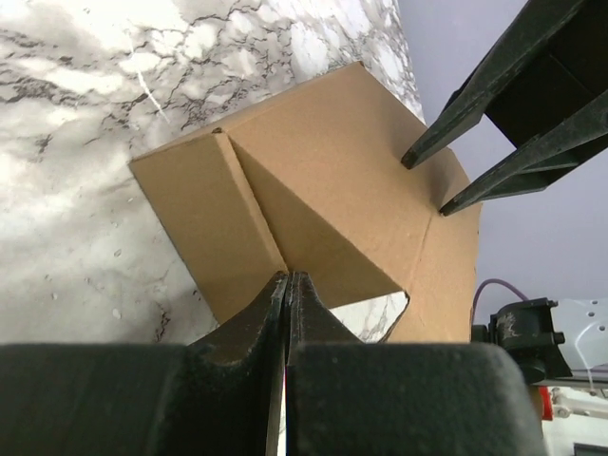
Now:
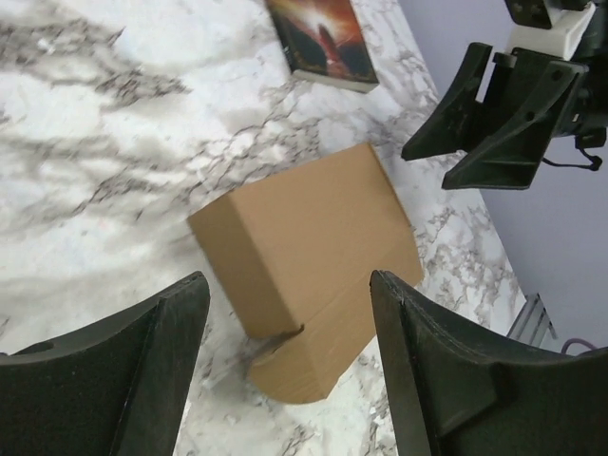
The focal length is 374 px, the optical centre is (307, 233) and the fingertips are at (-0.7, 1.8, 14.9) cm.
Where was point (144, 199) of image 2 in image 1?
[53, 116]
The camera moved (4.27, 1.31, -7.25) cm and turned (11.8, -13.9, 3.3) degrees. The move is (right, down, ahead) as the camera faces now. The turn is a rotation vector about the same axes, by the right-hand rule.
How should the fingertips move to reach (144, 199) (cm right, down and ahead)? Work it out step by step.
Match in image 1: (53, 116)
Lens distortion: small
With the camera's turn undone = (53, 116) rotated by (-11.8, 13.9, -3.3) degrees = (172, 215)
Disparity in x = 172 - 144 = 28 px
Pixels from centre = 172 - 307 = -135 px
Depth = (focal length * move right - pixels from centre * move ahead) / disparity = (374 * 4.27 - (-135) * (-7.25)) / 28 = (1596.98 - 978.75) / 28 = 618.23 / 28 = 22.1 cm
Right of the camera = (x - centre x) * depth / focal length = (144 - 307) * 22.1 / 374 = -9.6 cm
Down from the camera = (y - centre y) * depth / focal length = (199 - 233) * 22.1 / 374 = -2.0 cm
Offset = (right, down, depth) - fingertips = (-9.6, -2.0, 22.1) - (-0.7, 1.8, 14.9) = (-8.9, -3.8, 7.2) cm
Is that point where the fingertips would close? no
